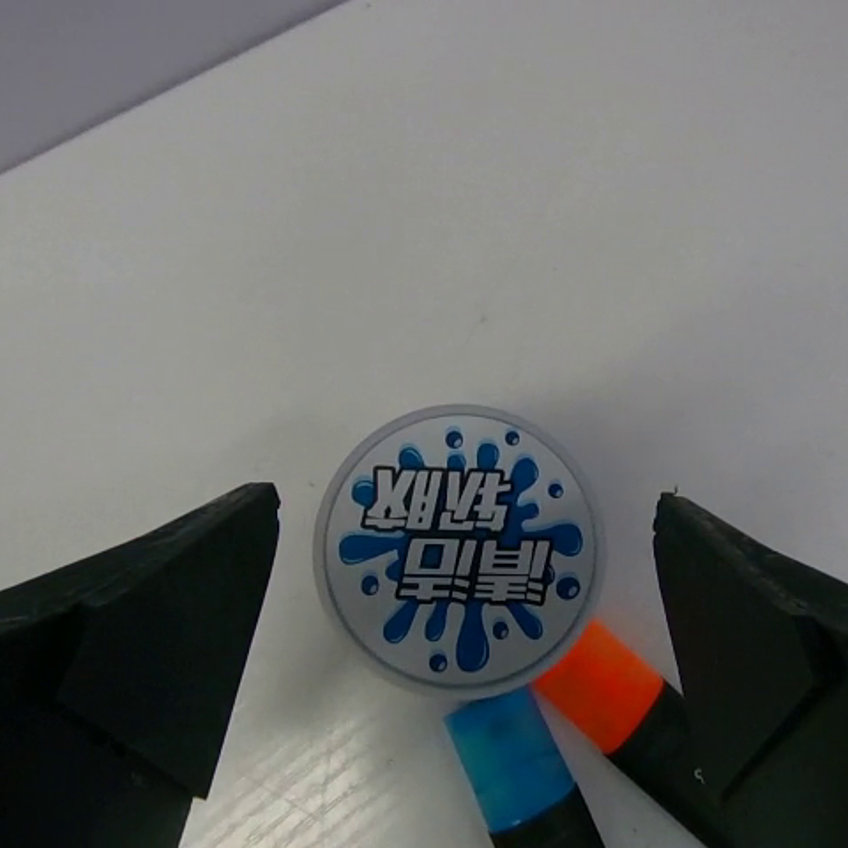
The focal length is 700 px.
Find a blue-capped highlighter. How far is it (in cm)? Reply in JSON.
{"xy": [534, 808], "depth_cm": 18.4}
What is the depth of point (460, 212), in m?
0.26
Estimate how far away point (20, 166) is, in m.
0.25
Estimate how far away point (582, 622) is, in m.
0.15
